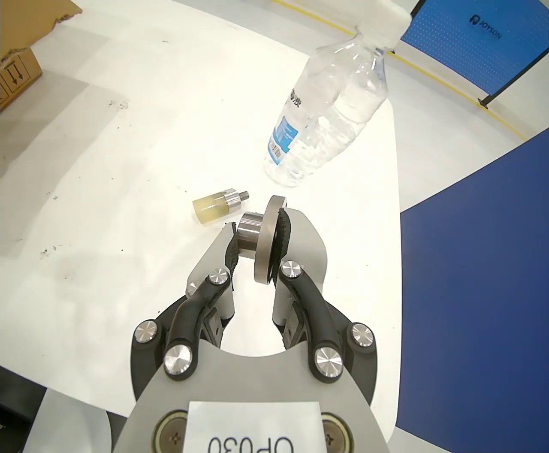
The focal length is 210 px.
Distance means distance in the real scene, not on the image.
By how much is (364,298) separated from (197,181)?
9.54 inches

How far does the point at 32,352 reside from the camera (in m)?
0.157

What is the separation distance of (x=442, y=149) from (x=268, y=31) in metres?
1.725

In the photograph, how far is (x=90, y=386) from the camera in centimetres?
15.9

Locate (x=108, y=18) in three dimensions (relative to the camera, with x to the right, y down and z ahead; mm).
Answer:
(-257, -362, 327)

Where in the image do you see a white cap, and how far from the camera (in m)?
(384, 23), 0.114 m

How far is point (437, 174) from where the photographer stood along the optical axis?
139.1cm

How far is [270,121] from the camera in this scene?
31.4 centimetres

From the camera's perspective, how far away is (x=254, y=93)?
0.330 meters

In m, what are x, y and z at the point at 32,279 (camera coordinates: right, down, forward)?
(-0.198, 0.048, 0.176)

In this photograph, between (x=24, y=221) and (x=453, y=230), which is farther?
(x=453, y=230)

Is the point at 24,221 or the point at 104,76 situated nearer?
the point at 24,221

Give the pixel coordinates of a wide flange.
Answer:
[267, 240]

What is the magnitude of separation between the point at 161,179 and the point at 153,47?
10.18 inches

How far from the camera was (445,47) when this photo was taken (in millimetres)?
1832

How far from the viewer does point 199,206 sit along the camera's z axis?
210mm

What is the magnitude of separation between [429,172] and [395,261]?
158.1 cm

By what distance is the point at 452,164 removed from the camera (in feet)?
4.868

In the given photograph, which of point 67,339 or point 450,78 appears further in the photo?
point 450,78
